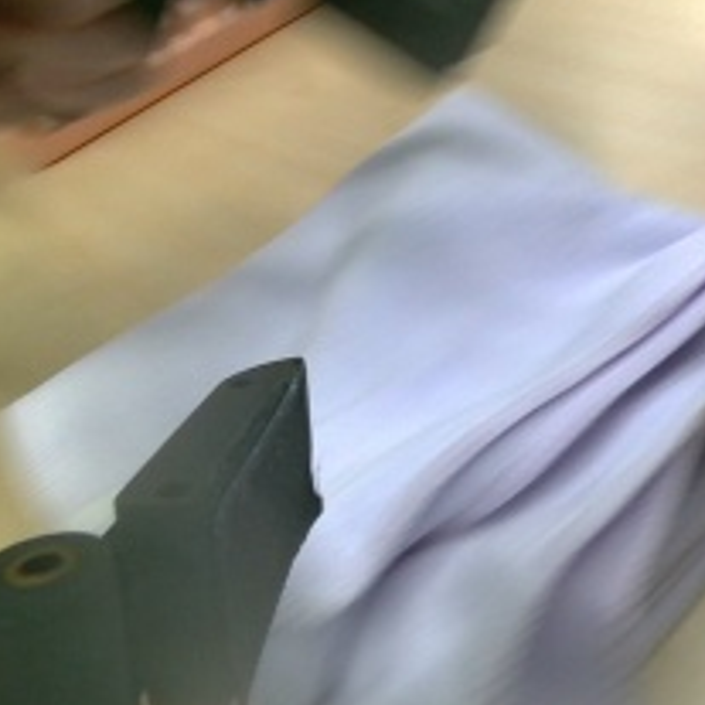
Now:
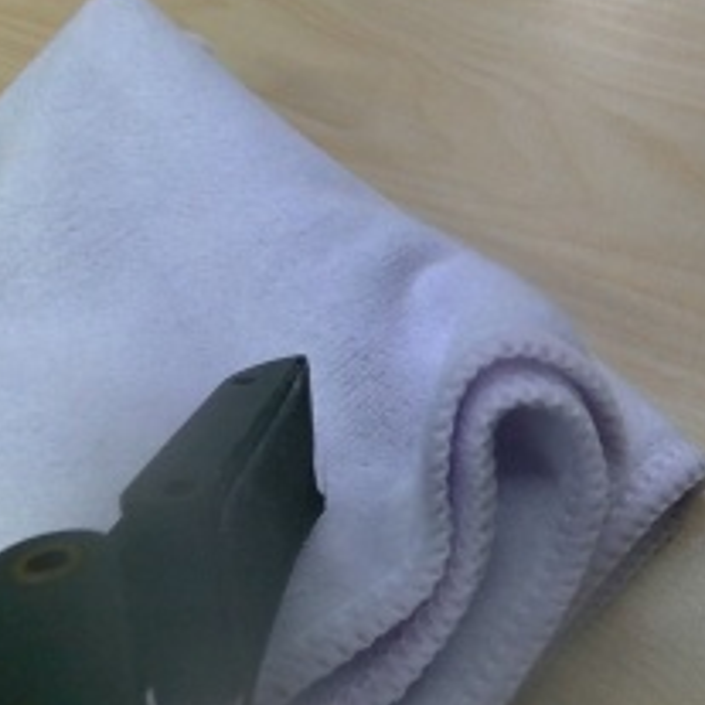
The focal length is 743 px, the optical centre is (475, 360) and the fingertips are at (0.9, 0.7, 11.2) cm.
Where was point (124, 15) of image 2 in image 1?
[474, 108]
